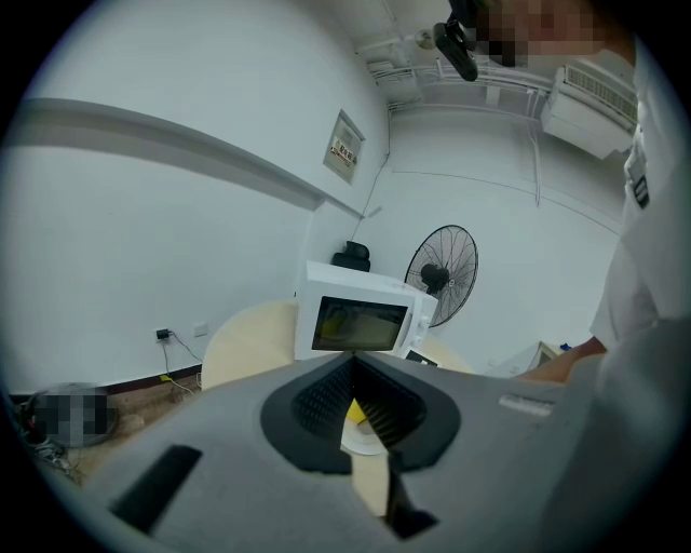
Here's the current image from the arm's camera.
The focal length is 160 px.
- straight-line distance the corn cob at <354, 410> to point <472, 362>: 1.77 m
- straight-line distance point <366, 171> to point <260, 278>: 1.50 m
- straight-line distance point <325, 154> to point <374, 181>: 0.83 m
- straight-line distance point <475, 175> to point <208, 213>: 2.26 m
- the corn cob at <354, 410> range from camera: 0.29 m
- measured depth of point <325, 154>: 1.11 m
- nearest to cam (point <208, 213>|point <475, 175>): point <208, 213>
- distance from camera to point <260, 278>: 1.14 m
